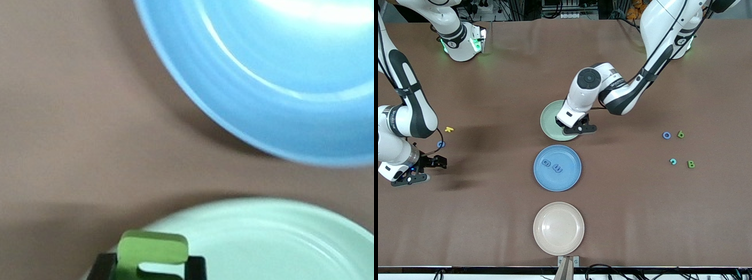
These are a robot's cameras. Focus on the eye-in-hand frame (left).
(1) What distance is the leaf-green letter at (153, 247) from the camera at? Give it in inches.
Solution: 6.2 inches
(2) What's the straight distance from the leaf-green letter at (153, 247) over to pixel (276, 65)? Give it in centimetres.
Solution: 10.2 centimetres
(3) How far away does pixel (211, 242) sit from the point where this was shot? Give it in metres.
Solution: 0.212 metres
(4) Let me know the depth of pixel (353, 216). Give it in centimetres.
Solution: 23.3 centimetres
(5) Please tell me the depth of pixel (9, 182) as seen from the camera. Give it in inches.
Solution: 7.9 inches
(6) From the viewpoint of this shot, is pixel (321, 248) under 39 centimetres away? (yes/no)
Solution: yes
